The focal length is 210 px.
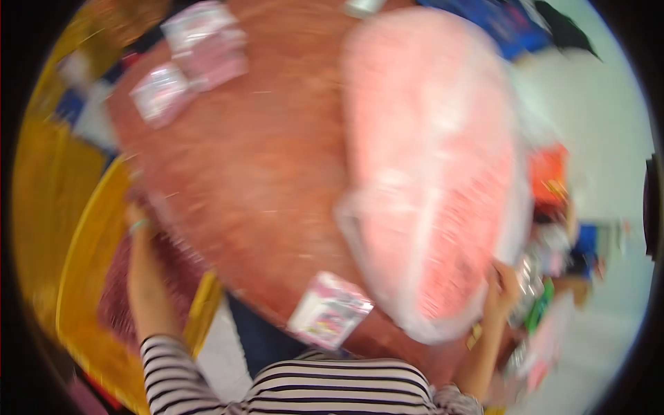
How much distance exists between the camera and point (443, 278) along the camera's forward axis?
0.336 meters

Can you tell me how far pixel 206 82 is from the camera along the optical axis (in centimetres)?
23.9

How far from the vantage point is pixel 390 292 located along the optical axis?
0.897 ft

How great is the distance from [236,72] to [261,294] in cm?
34.2

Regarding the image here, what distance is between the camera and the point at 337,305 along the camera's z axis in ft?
0.942

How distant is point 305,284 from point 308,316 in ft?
0.157

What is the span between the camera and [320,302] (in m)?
0.279

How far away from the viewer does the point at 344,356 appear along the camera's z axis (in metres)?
0.306

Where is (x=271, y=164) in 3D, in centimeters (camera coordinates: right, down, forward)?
(-9.0, -6.0, 27.7)

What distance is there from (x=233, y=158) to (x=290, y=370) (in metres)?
0.305

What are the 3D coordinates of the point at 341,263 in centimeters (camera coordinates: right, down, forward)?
(0.7, 7.8, 29.5)

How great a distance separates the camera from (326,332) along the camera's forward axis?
27.6cm

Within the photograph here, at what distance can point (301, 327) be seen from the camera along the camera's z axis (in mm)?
273

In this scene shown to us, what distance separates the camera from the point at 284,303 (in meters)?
0.283

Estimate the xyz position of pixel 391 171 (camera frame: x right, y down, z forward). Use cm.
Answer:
(6.2, -4.1, 23.3)
